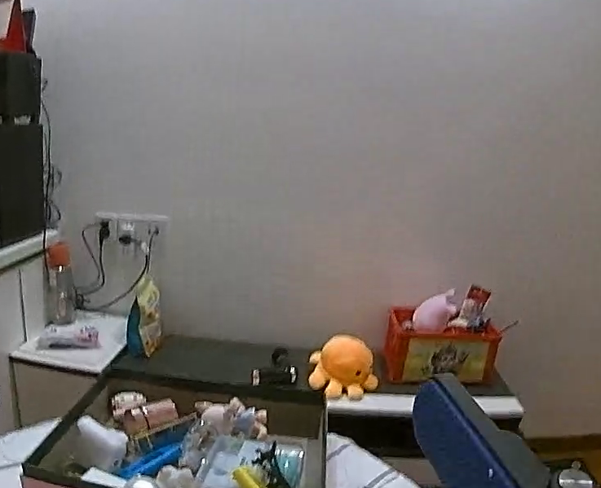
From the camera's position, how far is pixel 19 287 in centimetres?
128.9

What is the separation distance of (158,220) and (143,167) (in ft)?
0.57

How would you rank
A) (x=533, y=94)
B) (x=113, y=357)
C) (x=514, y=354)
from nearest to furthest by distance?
(x=113, y=357)
(x=533, y=94)
(x=514, y=354)

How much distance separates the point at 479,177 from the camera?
150.4cm

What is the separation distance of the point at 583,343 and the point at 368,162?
103.8cm

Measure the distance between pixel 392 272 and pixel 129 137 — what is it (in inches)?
36.55

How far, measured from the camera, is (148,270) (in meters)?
1.54

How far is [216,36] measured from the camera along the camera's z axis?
4.685ft

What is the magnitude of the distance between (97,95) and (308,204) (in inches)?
29.72

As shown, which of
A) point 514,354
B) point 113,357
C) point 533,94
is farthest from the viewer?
point 514,354

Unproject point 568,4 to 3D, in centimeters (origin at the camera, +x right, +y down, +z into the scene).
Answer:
(95.0, -77.8, 138.8)

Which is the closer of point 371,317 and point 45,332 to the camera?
point 45,332

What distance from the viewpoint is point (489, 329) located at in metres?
1.43

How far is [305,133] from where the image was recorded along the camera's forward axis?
1.49m

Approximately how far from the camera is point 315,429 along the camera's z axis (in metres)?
0.58

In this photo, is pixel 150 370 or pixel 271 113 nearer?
pixel 150 370

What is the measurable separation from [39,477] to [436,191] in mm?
1364

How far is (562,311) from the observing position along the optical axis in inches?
62.36

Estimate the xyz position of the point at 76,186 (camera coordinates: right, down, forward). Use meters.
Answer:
(-0.727, -0.188, 1.520)

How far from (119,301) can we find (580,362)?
1660mm

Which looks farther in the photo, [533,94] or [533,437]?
[533,437]

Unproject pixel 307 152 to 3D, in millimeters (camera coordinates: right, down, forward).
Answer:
(23, -272, 1495)

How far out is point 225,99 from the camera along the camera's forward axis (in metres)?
1.47
